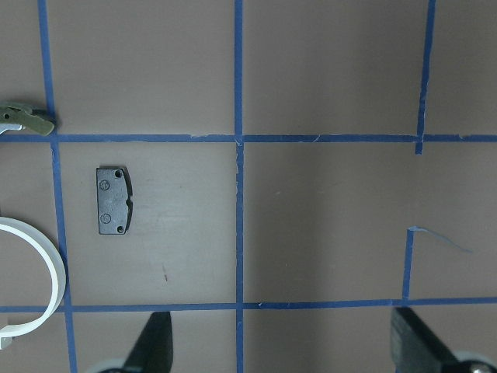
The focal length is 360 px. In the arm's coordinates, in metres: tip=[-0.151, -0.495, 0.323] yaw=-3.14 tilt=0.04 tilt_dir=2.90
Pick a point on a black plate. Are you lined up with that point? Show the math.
Black plate: pixel (114, 199)
Going straight down, the gripper lands at: (251, 200)
Gap right in the image ≈ -0.180 m
Gap up in the image ≈ 0.007 m
Image right, in the arm's axes = (cos(yaw), sin(yaw)) = (cos(-3.14), sin(-3.14)) = (-1.000, -0.002)
Image up, in the arm's axes = (-sin(yaw), cos(yaw)) = (0.002, -1.000)
Move = gap right * image right + gap up * image up = -0.180 * (-1.000, -0.002) + 0.007 * (0.002, -1.000) = (0.180, -0.007) m
New position = tip + move = (-0.151, -0.495) + (0.180, -0.007) = (0.029, -0.502) m
Length of the move = sqrt(0.180^2 + (-0.007)^2) = 0.180 m
Lined up (within 0.02 m)? 0.180 >= 0.02, so no
